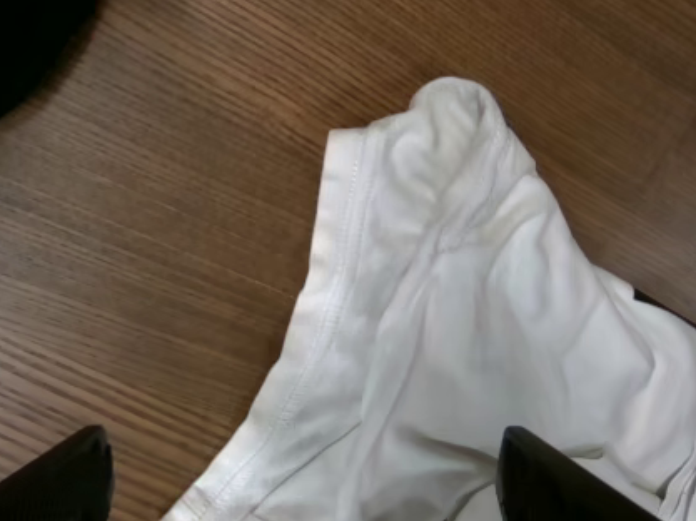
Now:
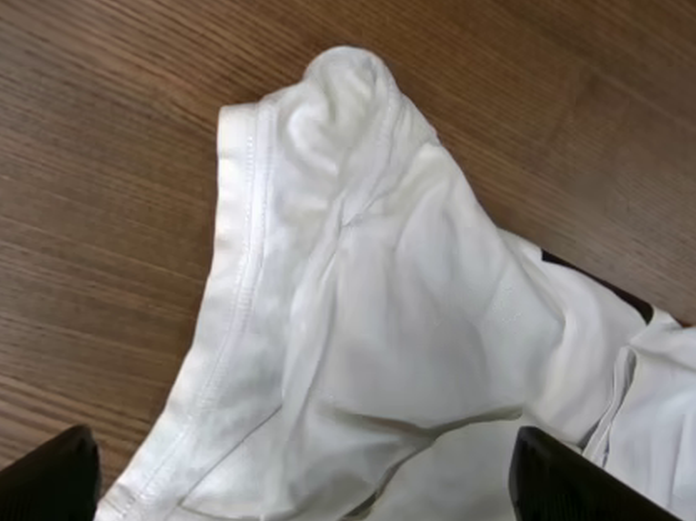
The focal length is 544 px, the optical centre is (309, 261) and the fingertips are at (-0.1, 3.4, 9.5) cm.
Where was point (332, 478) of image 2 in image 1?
[404, 500]
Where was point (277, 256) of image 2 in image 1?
[369, 277]
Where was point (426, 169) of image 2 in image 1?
[524, 201]
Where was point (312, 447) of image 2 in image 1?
[387, 468]
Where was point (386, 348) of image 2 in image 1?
[469, 375]
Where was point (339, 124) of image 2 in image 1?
[441, 153]
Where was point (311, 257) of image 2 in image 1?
[402, 281]
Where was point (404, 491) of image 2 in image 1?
out of view
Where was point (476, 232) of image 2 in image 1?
[569, 267]
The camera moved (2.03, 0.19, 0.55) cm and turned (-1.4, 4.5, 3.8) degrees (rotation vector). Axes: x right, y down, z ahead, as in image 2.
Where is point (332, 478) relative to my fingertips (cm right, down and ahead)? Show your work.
Match in image 1: (404, 500)
Lens distortion: small
Corrected for the turn = (404, 500) rotated by (1.4, -4.5, -3.8) degrees = (375, 476)
Shift in x = 375 - 332 = 43 px
Pixels from centre = 375 - 309 = 66 px
Depth = (focal length · move right - pixels from centre · move ahead) / shift = (544 · 2.03 - 66 · 0.55) / 43 = (1104.32 - 36.3) / 43 = 1068.02 / 43 = 24.8 cm
Right of the camera = (x - centre x) · depth / focal length = (332 - 309) · 24.8 / 544 = 1.0 cm
Down from the camera = (y - centre y) · depth / focal length = (478 - 261) · 24.8 / 544 = 9.9 cm
Offset = (right, down, depth) - fingertips = (1.0, 9.9, 24.8) - (-0.1, 3.4, 9.5) = (1.1, 6.5, 15.3) cm
Between the fingers? no
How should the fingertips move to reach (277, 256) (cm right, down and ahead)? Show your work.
Match in image 1: (369, 277)
Lens distortion: small
Corrected for the turn = (369, 277) rotated by (1.4, -4.5, -3.8) degrees = (327, 261)
Shift in x = 327 - 277 = 50 px
Pixels from centre = 327 - 309 = 18 px
Depth = (focal length · move right - pixels from centre · move ahead) / shift = (544 · 2.03 - 18 · 0.55) / 50 = (1104.32 - 9.9) / 50 = 1094.42 / 50 = 21.9 cm
Right of the camera = (x - centre x) · depth / focal length = (277 - 309) · 21.9 / 544 = -1.3 cm
Down from the camera = (y - centre y) · depth / focal length = (256 - 261) · 21.9 / 544 = -0.2 cm
Offset = (right, down, depth) - fingertips = (-1.3, -0.2, 21.9) - (-0.1, 3.4, 9.5) = (-1.2, -3.6, 12.4) cm
Between the fingers? no
